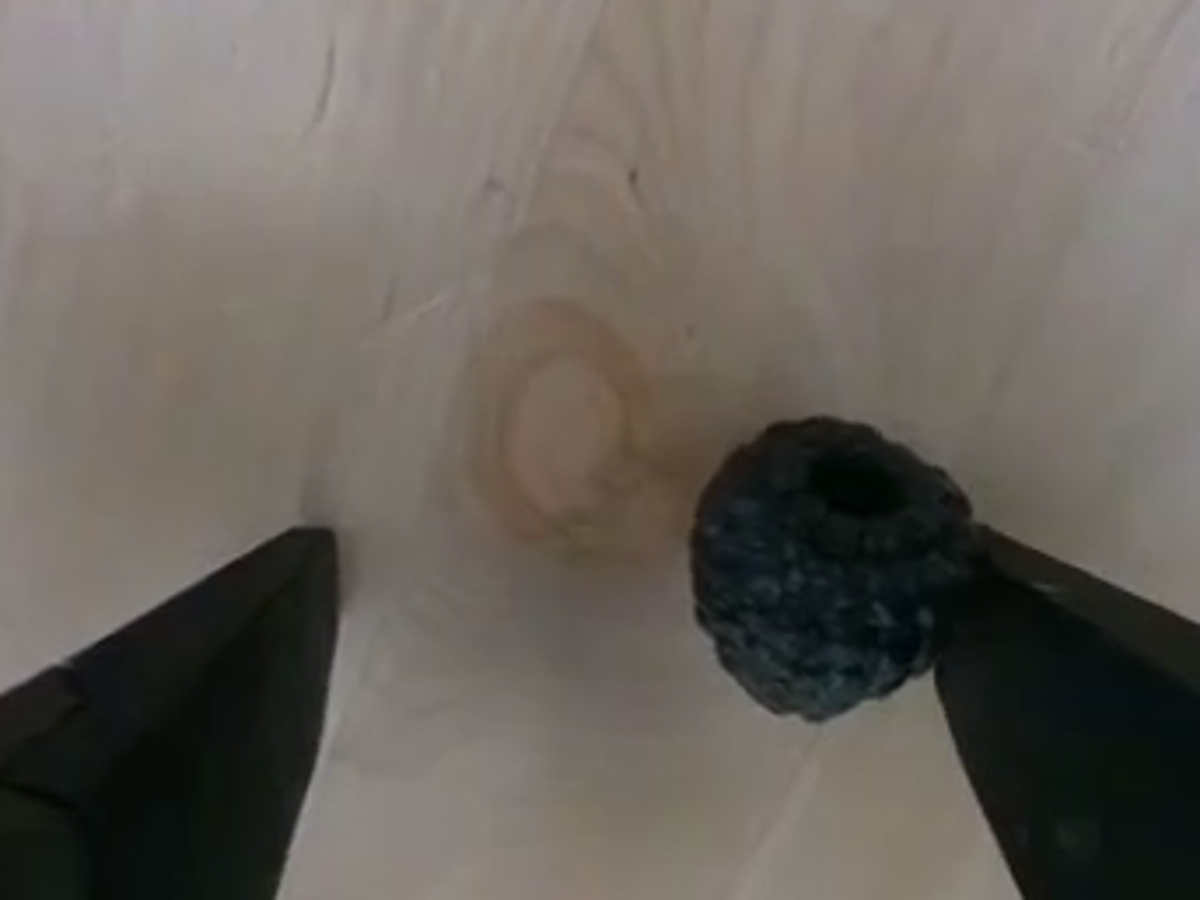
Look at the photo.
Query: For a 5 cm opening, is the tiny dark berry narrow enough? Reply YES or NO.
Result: YES.
